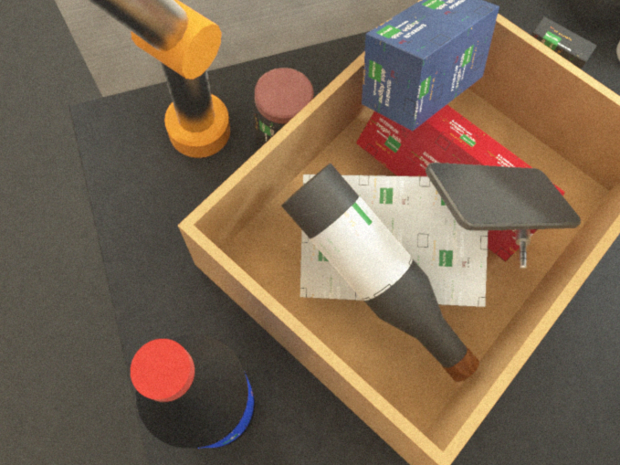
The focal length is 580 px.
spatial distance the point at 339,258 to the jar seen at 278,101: 18.7 cm
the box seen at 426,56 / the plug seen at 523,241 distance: 20.3 cm
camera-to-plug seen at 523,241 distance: 56.1 cm
